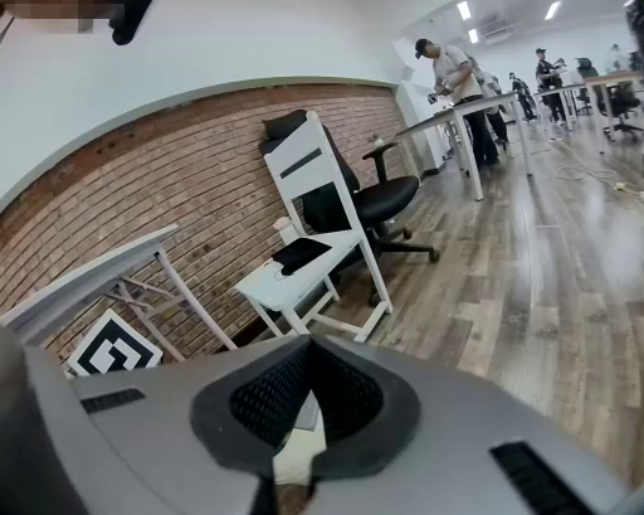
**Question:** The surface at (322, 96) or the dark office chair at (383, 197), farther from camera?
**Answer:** surface at (322, 96)

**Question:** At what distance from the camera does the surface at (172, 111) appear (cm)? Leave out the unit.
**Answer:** 72

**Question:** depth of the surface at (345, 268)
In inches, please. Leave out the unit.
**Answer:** 51

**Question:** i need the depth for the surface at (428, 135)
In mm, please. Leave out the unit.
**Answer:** 2176

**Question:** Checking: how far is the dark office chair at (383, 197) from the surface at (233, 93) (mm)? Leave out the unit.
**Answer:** 1153

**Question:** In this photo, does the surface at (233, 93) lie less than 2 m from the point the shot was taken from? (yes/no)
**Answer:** yes

